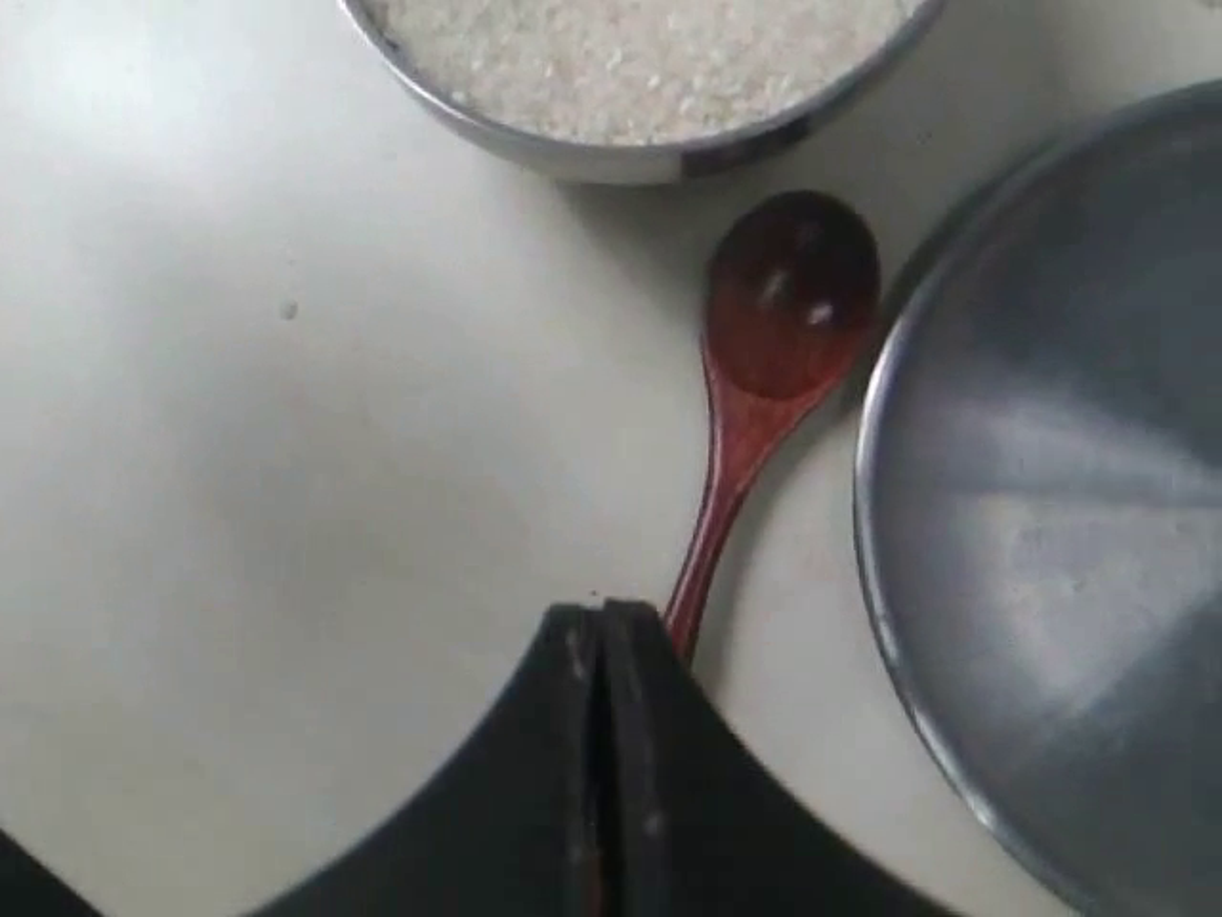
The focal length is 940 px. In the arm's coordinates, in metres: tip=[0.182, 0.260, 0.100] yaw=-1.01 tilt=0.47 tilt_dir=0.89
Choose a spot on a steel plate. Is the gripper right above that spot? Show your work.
Steel plate: at (1041, 453)
Where the gripper would land: (667, 592)
Error right in the image ≈ 0.086 m
Error up in the image ≈ 0.034 m
Image right, in the arm's axes = (cos(yaw), sin(yaw)) = (cos(-1.01), sin(-1.01)) = (0.532, -0.847)
Image up, in the arm's axes = (-sin(yaw), cos(yaw)) = (0.847, 0.532)
Move = error right · image right + error up · image up = 0.086 · (0.532, -0.847) + 0.034 · (0.847, 0.532) = (0.075, -0.055) m
Goal = tip + move = (0.182, 0.260) + (0.075, -0.055) = (0.257, 0.205) m
Length of the move = √(0.075² + (-0.055)²) = 0.093 m
Lined up (within 0.02 m)? 0.093 ≥ 0.02, so no
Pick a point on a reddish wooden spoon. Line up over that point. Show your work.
Reddish wooden spoon: at (795, 276)
Where the gripper would land: (667, 592)
Error right in the image ≈ 0.030 m
Error up in the image ≈ 0.076 m
Image right, in the arm's axes = (cos(yaw), sin(yaw)) = (cos(-1.01), sin(-1.01)) = (0.532, -0.847)
Image up, in the arm's axes = (-sin(yaw), cos(yaw)) = (0.847, 0.532)
Move = error right · image right + error up · image up = 0.030 · (0.532, -0.847) + 0.076 · (0.847, 0.532) = (0.080, 0.015) m
Goal = tip + move = (0.182, 0.260) + (0.080, 0.015) = (0.262, 0.275) m
Length of the move = √(0.080² + 0.015²) = 0.081 m
Already lined up (within 0.02 m)? 0.081 ≥ 0.02, so no
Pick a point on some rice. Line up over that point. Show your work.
Rice: at (583, 71)
Where the gripper would land: (667, 592)
Error right in the image ≈ -0.015 m
Error up in the image ≈ 0.108 m
Image right, in the arm's axes = (cos(yaw), sin(yaw)) = (cos(-1.01), sin(-1.01)) = (0.532, -0.847)
Image up, in the arm's axes = (-sin(yaw), cos(yaw)) = (0.847, 0.532)
Move = error right · image right + error up · image up = -0.015 · (0.532, -0.847) + 0.108 · (0.847, 0.532) = (0.083, 0.070) m
Goal = tip + move = (0.182, 0.260) + (0.083, 0.070) = (0.265, 0.330) m
Length of the move = √(0.083² + 0.070²) = 0.109 m
Already lined up (within 0.02 m)? 0.109 ≥ 0.02, so no
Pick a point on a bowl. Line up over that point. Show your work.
Bowl: at (659, 163)
Where the gripper would land: (667, 592)
Error right in the image ≈ 0.001 m
Error up in the image ≈ 0.087 m
Image right, in the arm's axes = (cos(yaw), sin(yaw)) = (cos(-1.01), sin(-1.01)) = (0.532, -0.847)
Image up, in the arm's axes = (-sin(yaw), cos(yaw)) = (0.847, 0.532)
Move = error right · image right + error up · image up = 0.001 · (0.532, -0.847) + 0.087 · (0.847, 0.532) = (0.074, 0.045) m
Goal = tip + move = (0.182, 0.260) + (0.074, 0.045) = (0.256, 0.305) m
Length of the move = √(0.074² + 0.045²) = 0.087 m
Already lined up (within 0.02 m)? 0.087 ≥ 0.02, so no
